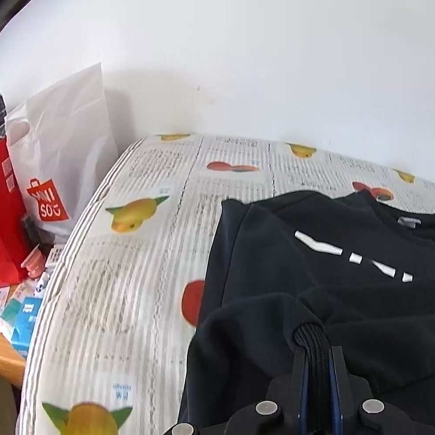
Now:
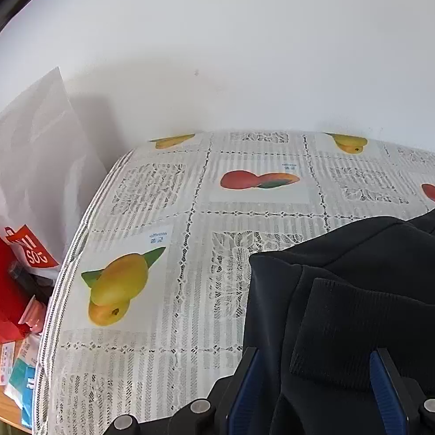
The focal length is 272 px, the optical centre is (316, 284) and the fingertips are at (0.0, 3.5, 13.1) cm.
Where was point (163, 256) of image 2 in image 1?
[167, 201]
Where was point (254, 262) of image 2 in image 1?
[224, 204]
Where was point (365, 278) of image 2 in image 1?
[291, 220]
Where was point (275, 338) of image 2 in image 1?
[231, 238]
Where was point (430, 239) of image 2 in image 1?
[342, 206]
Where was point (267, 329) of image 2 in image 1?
[226, 234]
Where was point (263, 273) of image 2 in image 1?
[227, 207]
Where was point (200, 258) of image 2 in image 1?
[190, 205]
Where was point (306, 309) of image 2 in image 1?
[252, 227]
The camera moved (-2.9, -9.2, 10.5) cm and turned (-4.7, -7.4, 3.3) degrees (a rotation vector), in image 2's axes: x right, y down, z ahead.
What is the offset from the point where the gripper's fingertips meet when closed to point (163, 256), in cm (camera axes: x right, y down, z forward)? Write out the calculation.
In image 1: (167, 201)
Lens distortion: too large to triangulate
Estimated depth ≈ 19.1 cm
Right of the camera ≈ -12.2 cm
Down from the camera ≈ -2.2 cm
From the fingertips = (right, down, depth) − fingertips = (-12.2, -2.2, 19.1) − (0.0, 3.5, 13.1) = (-12.2, -5.7, 6.0) cm
Is that point where the fingertips would close? no
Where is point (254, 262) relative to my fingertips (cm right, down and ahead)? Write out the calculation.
In image 1: (224, 204)
Lens distortion: too large to triangulate
Estimated depth ≈ 17.3 cm
Right of the camera = (x − centre x) × depth / focal length = (254 − 316) × 17.3 / 272 = -3.9 cm
Down from the camera = (y − centre y) × depth / focal length = (262 − 284) × 17.3 / 272 = -1.4 cm
From the fingertips = (right, down, depth) − fingertips = (-3.9, -1.4, 17.3) − (0.0, 3.5, 13.1) = (-3.9, -4.9, 4.2) cm
Is that point where the fingertips would close? no
